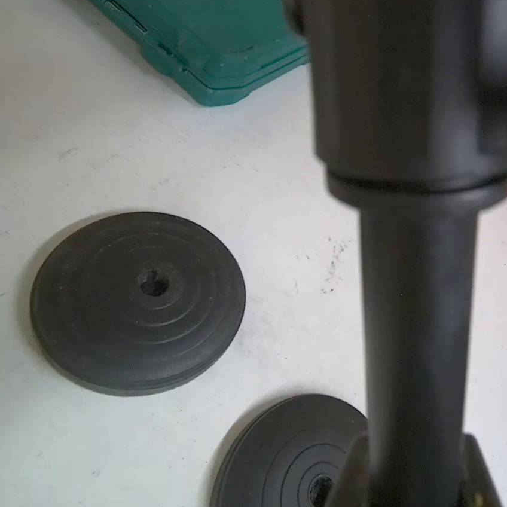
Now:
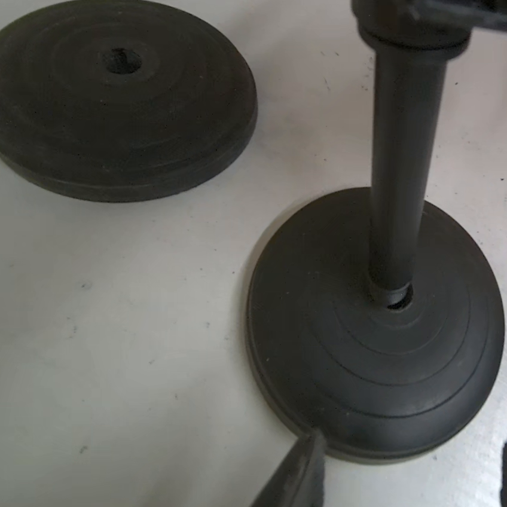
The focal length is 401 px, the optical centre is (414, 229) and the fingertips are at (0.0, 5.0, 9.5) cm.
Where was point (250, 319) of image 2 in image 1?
out of view
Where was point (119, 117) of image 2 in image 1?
[147, 335]
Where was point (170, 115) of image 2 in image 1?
[184, 332]
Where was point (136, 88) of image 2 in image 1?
[163, 311]
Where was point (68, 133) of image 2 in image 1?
[109, 349]
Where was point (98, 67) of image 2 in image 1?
[137, 288]
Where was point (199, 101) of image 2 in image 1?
[206, 319]
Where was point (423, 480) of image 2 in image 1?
out of view
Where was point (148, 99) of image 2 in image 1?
[171, 322]
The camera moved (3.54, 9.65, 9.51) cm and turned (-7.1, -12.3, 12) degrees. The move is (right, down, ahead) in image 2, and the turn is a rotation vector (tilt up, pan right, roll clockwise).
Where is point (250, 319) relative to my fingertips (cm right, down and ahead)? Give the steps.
Match in image 1: out of view, so can't triangulate
Depth ≈ 15.4 cm
Right of the camera ≈ -6.3 cm
Down from the camera ≈ 3.2 cm
Offset = (right, down, depth) - fingertips = (-6.3, 3.2, 15.4) - (0.0, 5.0, 9.5) = (-6.3, -1.8, 5.9) cm
Between the fingers? no
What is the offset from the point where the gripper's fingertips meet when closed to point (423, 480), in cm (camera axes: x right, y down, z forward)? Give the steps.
Match in image 1: out of view, so can't triangulate
Depth ≈ 15.7 cm
Right of the camera ≈ 0.3 cm
Down from the camera ≈ 9.2 cm
Offset = (right, down, depth) - fingertips = (0.3, 9.2, 15.7) - (0.0, 5.0, 9.5) = (0.3, 4.2, 6.2) cm
Between the fingers? no
